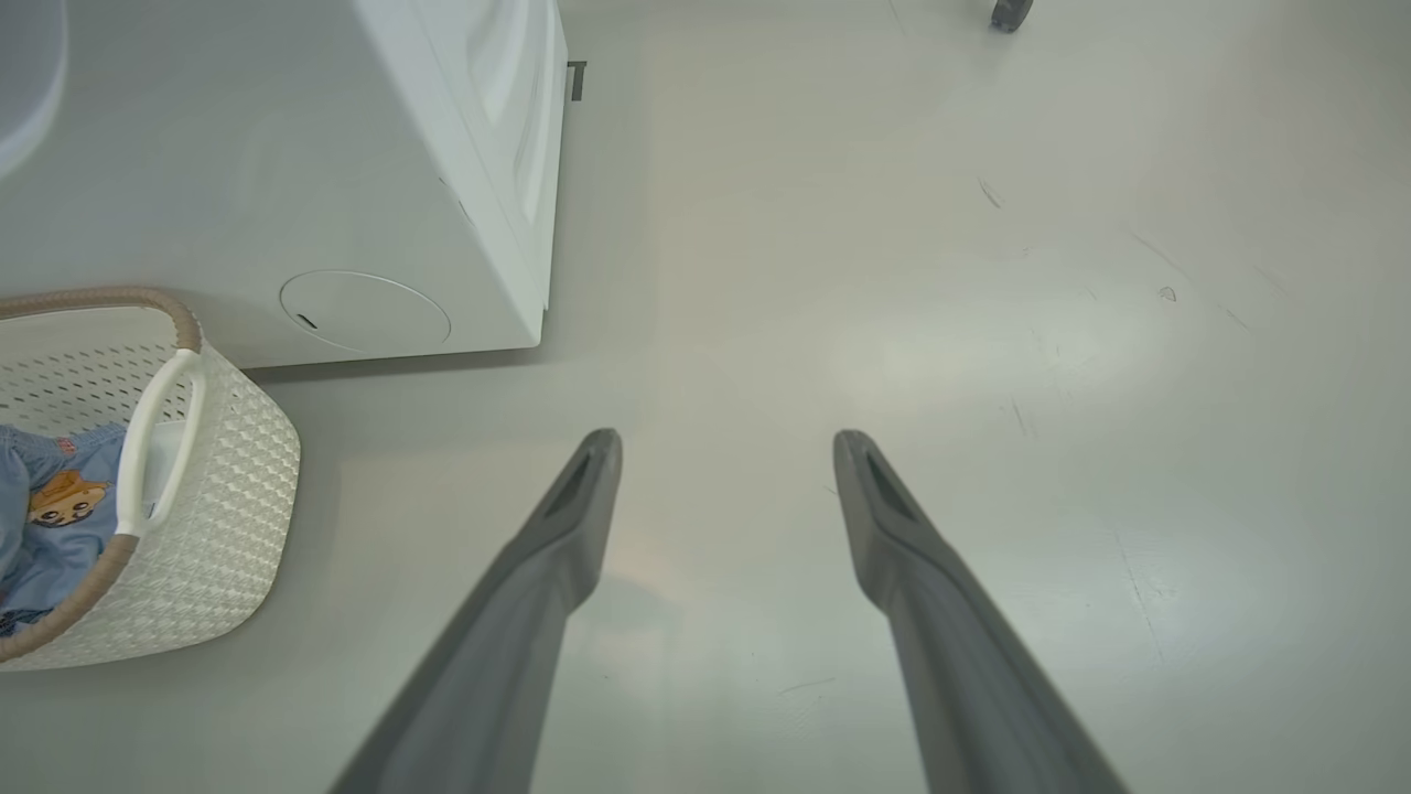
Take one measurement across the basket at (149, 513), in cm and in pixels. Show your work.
Physical size ≈ 22.9 cm
Opposite edges: (149, 290), (149, 653)
Size in the image = 653 - 290 = 363 px
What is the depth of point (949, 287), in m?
0.518
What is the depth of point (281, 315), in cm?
38.6
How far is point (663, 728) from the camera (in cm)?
35.7
